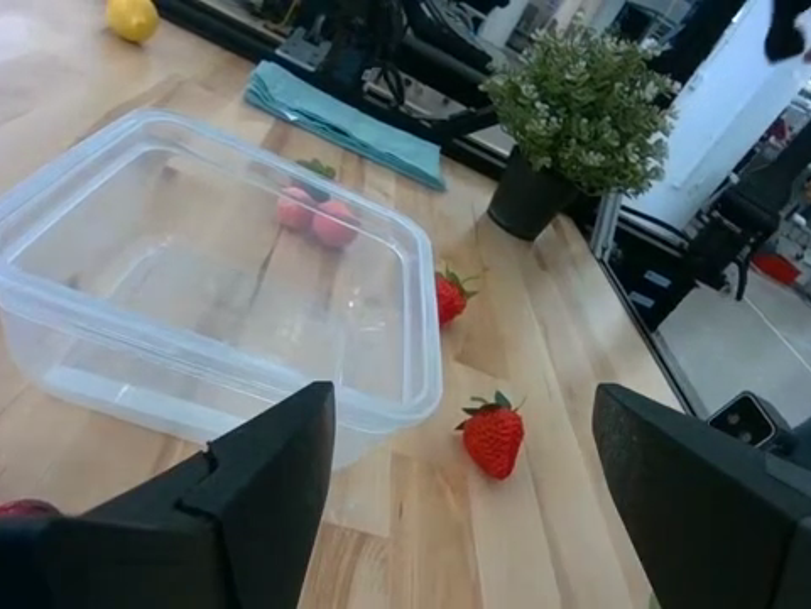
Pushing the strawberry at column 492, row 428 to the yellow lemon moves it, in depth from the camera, farther
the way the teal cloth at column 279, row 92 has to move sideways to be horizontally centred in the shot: right.
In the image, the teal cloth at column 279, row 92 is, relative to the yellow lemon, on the right.
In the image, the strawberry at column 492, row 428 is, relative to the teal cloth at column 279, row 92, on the right.
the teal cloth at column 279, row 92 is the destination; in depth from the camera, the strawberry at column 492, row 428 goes farther
